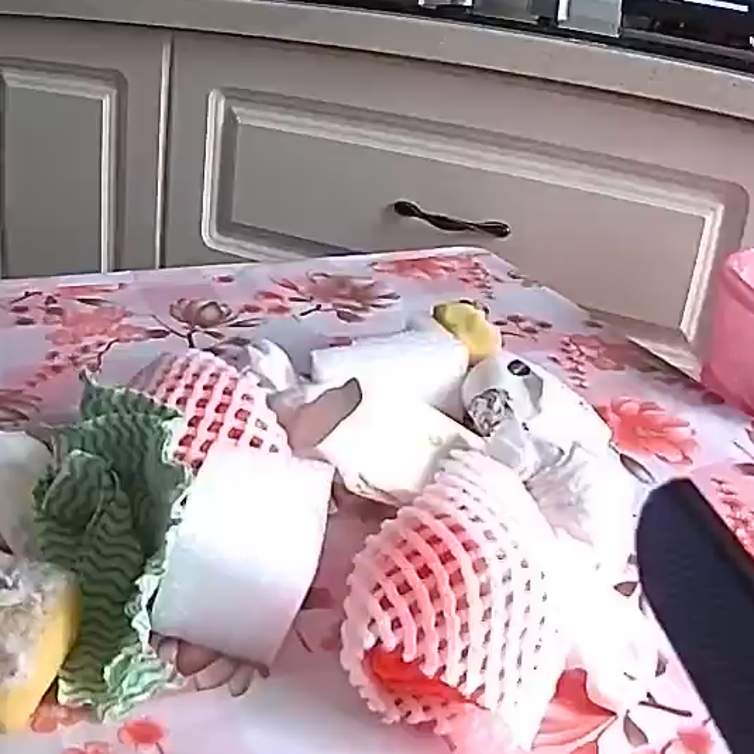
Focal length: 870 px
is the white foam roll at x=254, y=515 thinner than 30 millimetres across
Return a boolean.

False

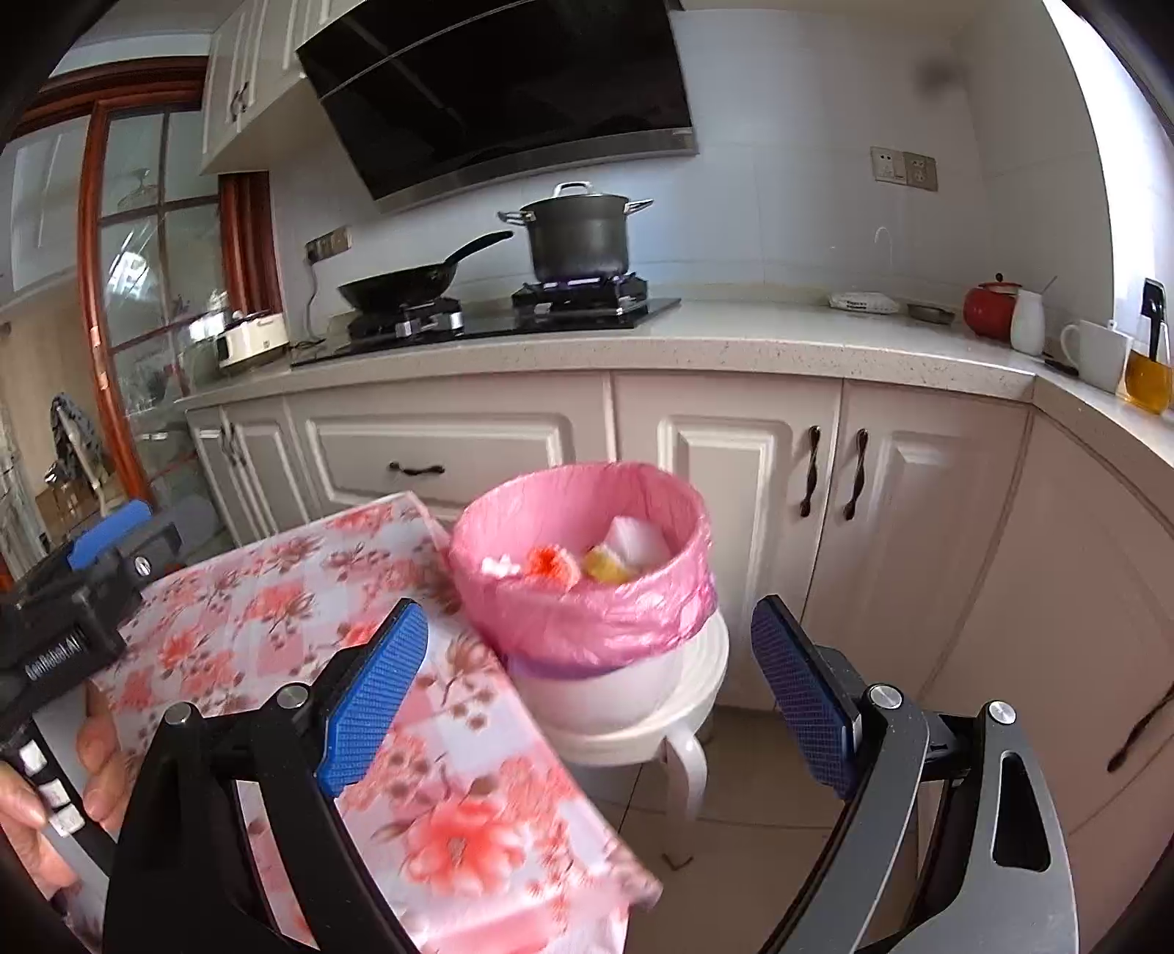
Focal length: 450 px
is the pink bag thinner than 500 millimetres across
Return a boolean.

True

